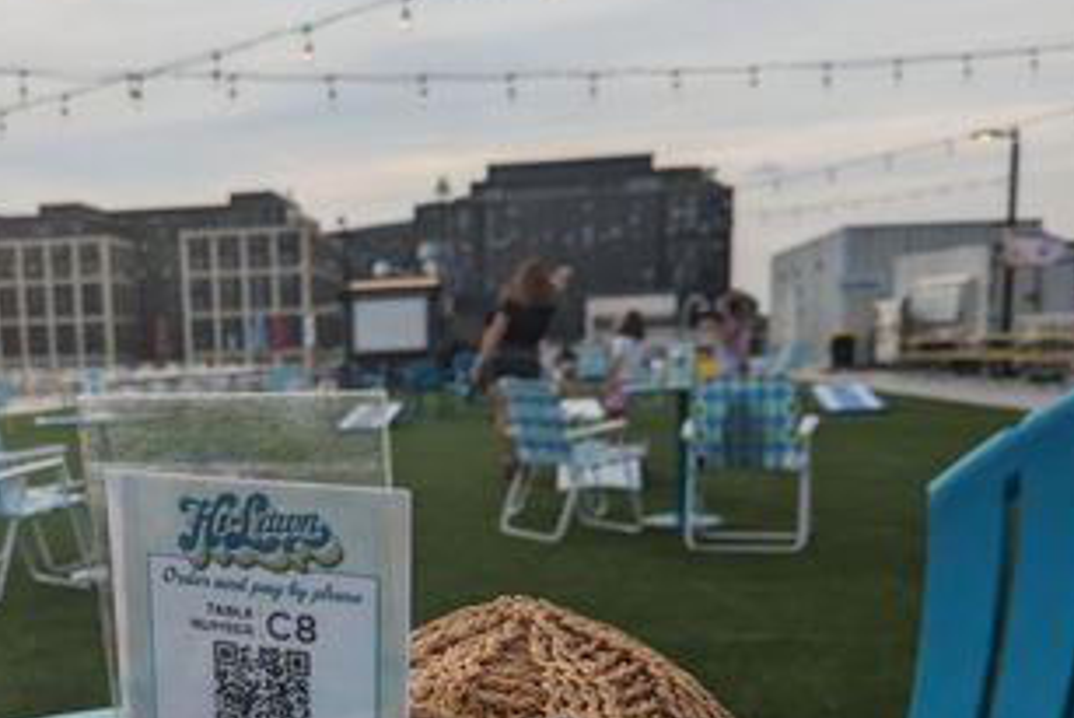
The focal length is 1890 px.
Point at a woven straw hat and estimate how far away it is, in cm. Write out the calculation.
Location: (543, 684)
Endpoints: (411, 691), (711, 695)
Apparent size = √((711 - 411)² + (695 - 691)²) = 300 px
Actual size ≈ 11.6 cm
Distance = focal length · actual size / apparent size = 1890 · 11.6 / 300 = 73.1 cm
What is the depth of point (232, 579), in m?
0.658
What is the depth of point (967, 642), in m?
1.056
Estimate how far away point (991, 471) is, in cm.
105.1
